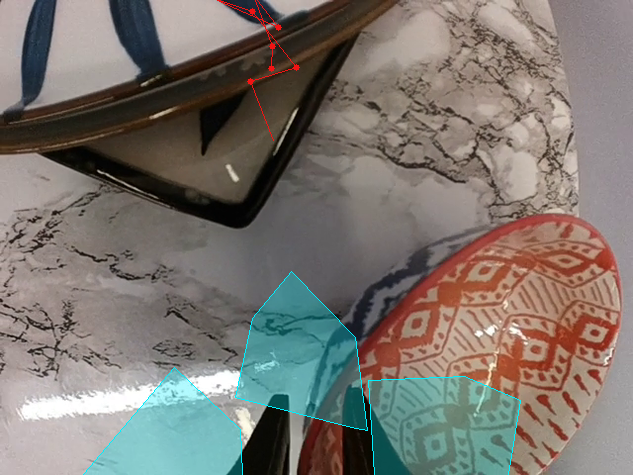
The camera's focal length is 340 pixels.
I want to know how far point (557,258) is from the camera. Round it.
9 cm.
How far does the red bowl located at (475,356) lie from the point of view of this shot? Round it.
12 cm.
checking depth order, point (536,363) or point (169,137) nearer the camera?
Point (169,137).
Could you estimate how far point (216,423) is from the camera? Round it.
11 cm.
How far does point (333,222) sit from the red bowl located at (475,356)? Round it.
8 cm.
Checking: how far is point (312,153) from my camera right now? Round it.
10 cm.
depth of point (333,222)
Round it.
11 cm.
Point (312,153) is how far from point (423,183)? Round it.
4 cm.
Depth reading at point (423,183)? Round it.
11 cm.
